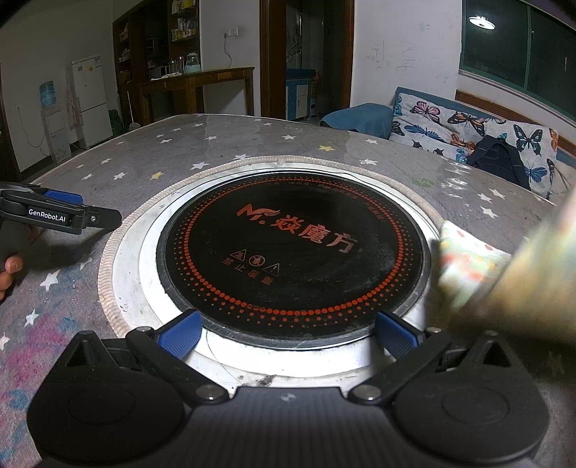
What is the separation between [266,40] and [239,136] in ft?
6.52

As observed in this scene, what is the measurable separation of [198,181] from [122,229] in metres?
0.11

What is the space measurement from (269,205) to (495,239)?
0.26 m

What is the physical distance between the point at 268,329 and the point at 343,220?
0.14m

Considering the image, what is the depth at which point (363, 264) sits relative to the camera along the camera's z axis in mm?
209

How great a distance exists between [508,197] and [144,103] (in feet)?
7.80

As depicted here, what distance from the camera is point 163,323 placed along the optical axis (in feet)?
0.52

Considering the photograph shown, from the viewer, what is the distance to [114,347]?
0.08m

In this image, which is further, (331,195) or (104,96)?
(104,96)

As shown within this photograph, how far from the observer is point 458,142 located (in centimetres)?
125.4

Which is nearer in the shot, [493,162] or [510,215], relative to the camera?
[510,215]

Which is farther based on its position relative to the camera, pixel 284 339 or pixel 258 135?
pixel 258 135

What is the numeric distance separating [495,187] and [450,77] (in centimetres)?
155.0

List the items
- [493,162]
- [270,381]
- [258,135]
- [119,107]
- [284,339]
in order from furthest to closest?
[119,107] > [493,162] > [258,135] > [284,339] > [270,381]

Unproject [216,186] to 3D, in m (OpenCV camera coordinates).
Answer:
(-0.086, -0.072, 0.300)

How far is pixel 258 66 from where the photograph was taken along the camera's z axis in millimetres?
1909

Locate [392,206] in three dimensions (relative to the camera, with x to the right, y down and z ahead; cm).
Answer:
(11.3, -4.6, 27.8)

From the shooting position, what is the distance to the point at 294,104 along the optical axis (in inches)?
110.54

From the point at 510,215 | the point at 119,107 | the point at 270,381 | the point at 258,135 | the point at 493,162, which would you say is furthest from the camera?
the point at 119,107

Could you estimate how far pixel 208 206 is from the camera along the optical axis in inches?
10.52

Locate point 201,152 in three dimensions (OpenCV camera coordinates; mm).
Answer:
(-138, -148, 380)

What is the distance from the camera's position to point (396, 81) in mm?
1488

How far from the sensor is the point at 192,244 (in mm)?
220
